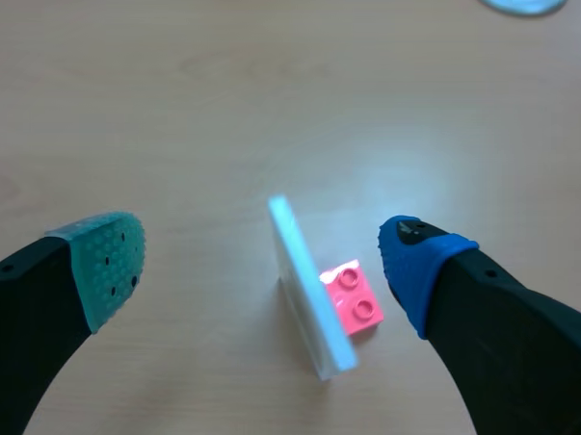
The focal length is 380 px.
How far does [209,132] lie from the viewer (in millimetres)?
257

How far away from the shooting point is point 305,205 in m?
0.23

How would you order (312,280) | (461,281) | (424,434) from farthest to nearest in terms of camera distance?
(424,434) → (312,280) → (461,281)

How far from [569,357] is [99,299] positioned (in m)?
0.11

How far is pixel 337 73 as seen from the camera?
0.28 m

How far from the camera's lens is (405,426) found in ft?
0.60

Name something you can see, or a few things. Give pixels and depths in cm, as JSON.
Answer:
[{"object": "pink brick", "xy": [356, 299], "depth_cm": 19.5}]

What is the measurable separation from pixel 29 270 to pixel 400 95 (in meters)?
0.25

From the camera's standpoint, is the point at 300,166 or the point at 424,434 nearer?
the point at 424,434

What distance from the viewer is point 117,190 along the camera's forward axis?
239 mm

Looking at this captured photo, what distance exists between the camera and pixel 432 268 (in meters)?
0.10

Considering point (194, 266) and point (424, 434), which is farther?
point (194, 266)

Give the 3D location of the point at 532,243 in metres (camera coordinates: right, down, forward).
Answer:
(0.146, 0.016, 0.222)

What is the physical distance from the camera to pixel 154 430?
18.3 cm

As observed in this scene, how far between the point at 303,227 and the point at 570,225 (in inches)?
6.52

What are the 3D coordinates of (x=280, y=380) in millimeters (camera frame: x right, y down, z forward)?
(-5, 84, 192)

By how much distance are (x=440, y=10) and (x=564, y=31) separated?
9.9 cm

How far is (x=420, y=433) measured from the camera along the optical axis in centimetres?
18.2
